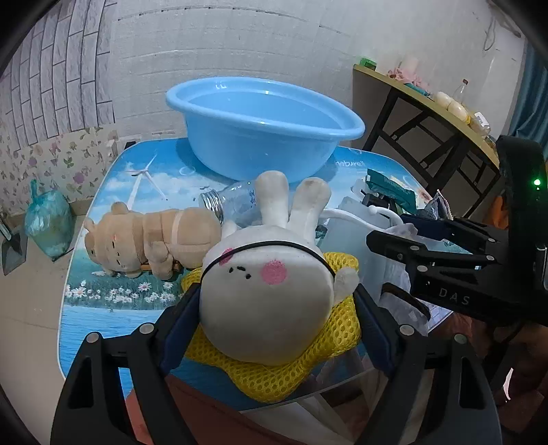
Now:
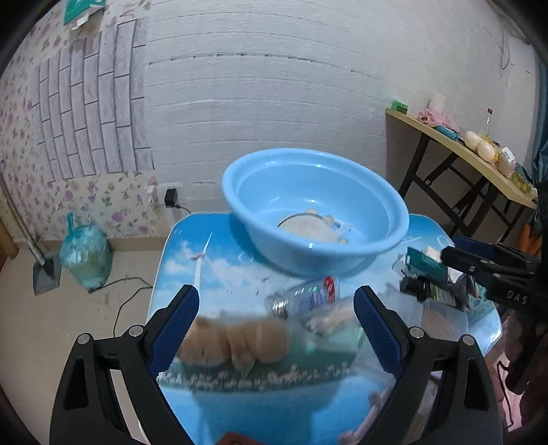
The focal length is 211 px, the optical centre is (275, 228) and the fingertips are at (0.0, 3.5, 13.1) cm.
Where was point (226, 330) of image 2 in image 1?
[143, 214]
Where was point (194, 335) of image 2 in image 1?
[107, 222]
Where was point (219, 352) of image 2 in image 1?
[131, 240]
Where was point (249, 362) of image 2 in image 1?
[163, 255]
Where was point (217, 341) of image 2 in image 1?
[130, 225]
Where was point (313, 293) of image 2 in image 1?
[253, 188]
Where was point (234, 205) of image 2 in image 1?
[175, 102]
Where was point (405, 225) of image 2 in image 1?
[360, 128]
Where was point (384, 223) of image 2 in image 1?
[336, 127]
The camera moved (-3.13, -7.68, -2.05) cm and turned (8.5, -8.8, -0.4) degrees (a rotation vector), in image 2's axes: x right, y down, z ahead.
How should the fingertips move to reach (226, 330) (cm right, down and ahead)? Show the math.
Same point in image 1: (143, 214)
Lens distortion: too large to triangulate
Depth by eye ≈ 16.3 cm
Right of the camera ≈ -4.2 cm
Down from the camera ≈ 8.7 cm
From the fingertips = (right, down, depth) - fingertips = (-4.2, 8.7, 16.3) - (0.0, 3.5, 13.1) = (-4.2, 5.2, 3.2) cm
Between the fingers? no
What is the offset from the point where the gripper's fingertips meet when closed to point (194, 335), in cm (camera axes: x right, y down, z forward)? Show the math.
Same point in image 1: (107, 222)
Lens distortion: too large to triangulate
Depth by eye ≈ 15.1 cm
Right of the camera ≈ -6.8 cm
Down from the camera ≈ 9.0 cm
From the fingertips = (right, down, depth) - fingertips = (-6.8, 9.0, 15.1) - (0.0, 3.5, 13.1) = (-6.8, 5.5, 2.0) cm
Between the fingers? no
